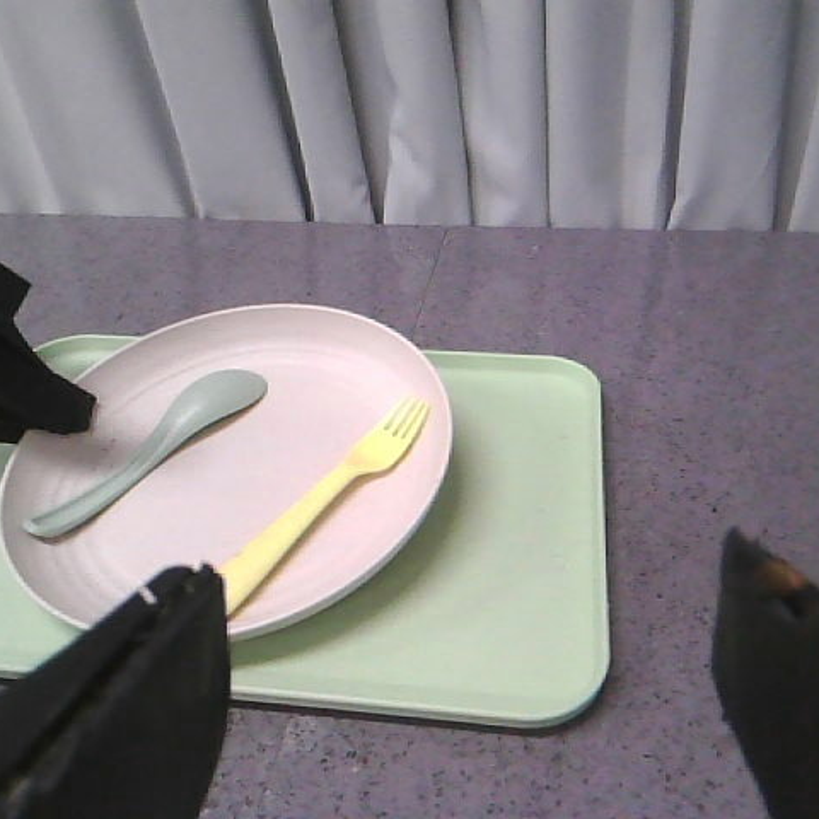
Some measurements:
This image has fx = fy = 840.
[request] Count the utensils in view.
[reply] There are two utensils in view.
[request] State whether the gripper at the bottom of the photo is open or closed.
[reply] It is open.
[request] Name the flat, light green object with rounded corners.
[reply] It is a tray.
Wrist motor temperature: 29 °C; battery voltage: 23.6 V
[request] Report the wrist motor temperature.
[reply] The wrist motor temperature is 29 °C.
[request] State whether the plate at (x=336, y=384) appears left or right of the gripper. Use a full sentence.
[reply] Compared with the jaws, the plate at (x=336, y=384) is off to the left.
